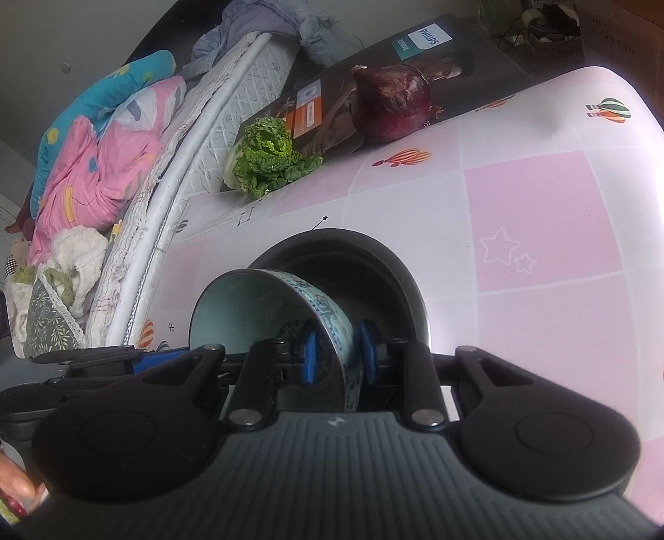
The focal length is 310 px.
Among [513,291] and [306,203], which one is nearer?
[513,291]

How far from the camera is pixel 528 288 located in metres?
0.16

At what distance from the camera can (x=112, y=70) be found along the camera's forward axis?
1.40m

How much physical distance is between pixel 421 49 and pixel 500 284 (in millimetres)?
457

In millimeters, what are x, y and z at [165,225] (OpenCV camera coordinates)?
(-363, -60, 592)

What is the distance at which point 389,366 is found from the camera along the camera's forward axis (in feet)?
0.31

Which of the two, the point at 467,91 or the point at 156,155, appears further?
the point at 156,155

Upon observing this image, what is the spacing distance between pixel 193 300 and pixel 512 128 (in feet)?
1.27

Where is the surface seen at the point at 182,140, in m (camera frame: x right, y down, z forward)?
(-0.375, -0.277, 0.660)

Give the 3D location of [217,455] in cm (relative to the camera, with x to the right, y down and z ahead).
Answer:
(-2.1, 3.6, 4.4)

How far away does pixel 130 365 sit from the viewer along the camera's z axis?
18.2 cm

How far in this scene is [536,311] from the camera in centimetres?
15.1

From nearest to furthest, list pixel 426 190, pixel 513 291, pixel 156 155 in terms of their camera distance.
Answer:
pixel 513 291 < pixel 426 190 < pixel 156 155

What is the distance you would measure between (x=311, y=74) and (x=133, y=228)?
3.855 feet

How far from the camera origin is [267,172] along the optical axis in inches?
15.96

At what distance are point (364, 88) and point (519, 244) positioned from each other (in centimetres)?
24.1

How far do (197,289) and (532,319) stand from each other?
1.141 ft

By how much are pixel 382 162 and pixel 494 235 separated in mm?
145

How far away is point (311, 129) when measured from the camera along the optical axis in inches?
19.27

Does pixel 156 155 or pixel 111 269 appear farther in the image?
pixel 156 155

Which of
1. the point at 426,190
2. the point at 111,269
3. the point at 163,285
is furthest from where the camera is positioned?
the point at 111,269

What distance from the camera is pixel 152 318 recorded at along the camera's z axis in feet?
1.29

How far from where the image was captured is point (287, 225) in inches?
12.08
